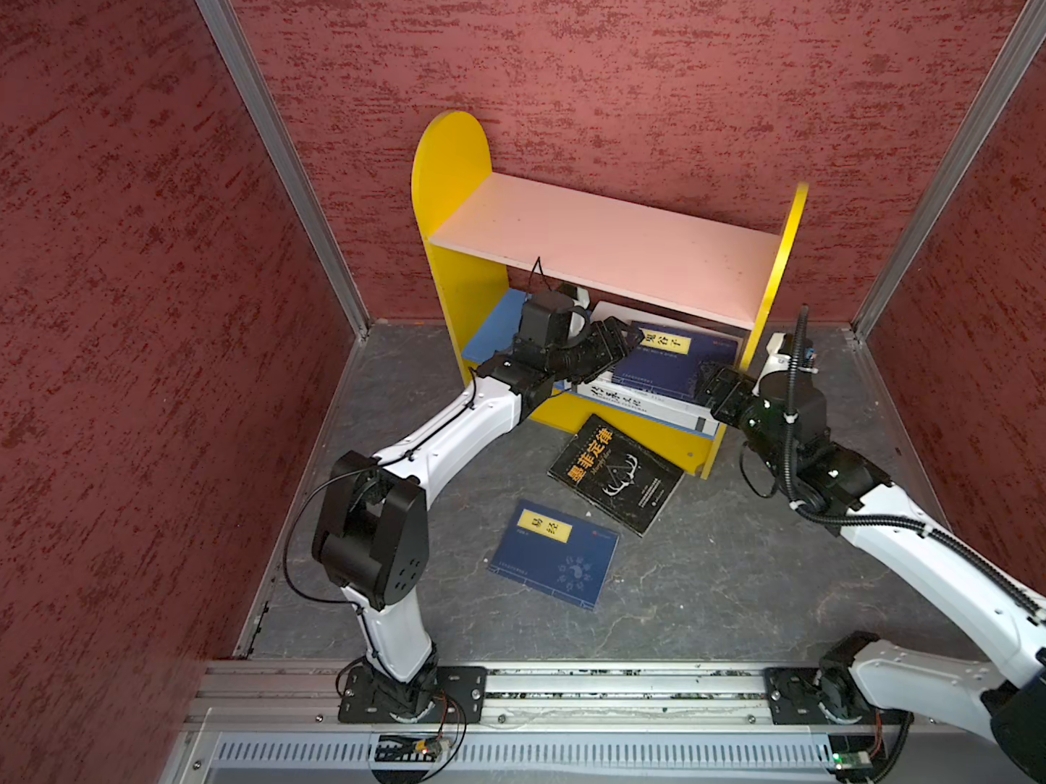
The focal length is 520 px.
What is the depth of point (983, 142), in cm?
91.7
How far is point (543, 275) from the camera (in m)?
0.76
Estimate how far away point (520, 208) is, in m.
0.85
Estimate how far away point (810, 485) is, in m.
0.56
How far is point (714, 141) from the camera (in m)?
0.94
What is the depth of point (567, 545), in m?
0.90
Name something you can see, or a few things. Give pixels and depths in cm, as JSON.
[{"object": "black book under blue", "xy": [630, 478], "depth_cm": 96.4}]
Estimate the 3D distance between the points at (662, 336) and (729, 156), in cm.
36.3
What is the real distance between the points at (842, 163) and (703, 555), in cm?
75.9
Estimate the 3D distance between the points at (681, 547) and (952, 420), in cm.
56.3
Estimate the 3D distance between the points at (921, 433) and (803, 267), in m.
0.42
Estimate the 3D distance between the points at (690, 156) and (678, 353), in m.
0.37
